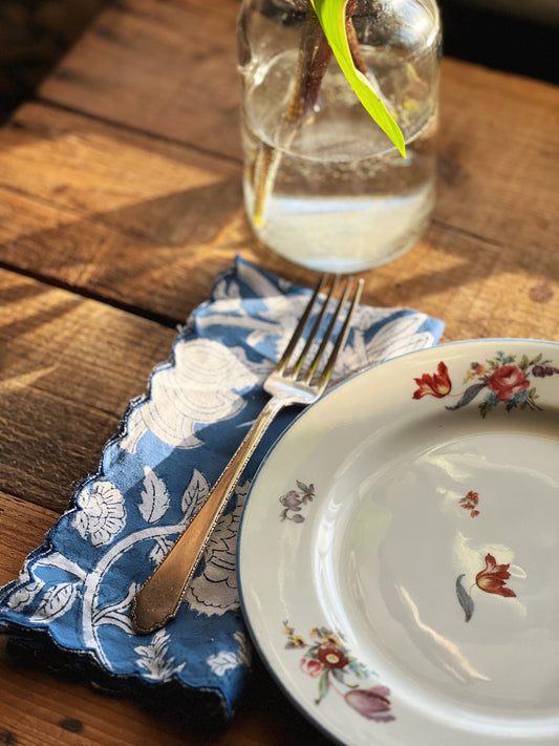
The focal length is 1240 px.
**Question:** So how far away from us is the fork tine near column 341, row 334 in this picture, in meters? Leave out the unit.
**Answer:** 0.53

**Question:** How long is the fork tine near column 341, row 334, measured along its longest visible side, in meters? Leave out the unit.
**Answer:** 0.05

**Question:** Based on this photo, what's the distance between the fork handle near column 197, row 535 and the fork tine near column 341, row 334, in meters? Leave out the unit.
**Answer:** 0.11

